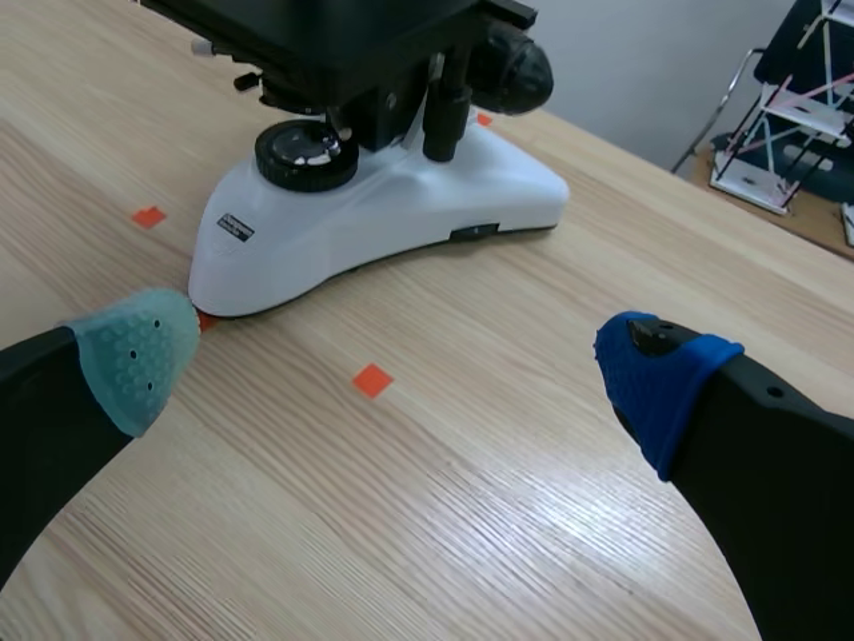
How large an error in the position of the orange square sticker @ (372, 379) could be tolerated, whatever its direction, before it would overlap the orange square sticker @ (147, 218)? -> Around 8 inches.
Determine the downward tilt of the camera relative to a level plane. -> Around 51°.
